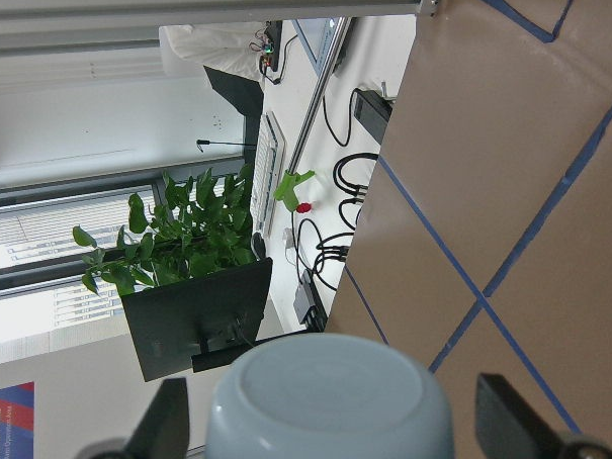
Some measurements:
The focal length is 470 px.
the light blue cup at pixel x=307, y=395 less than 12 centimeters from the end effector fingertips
yes
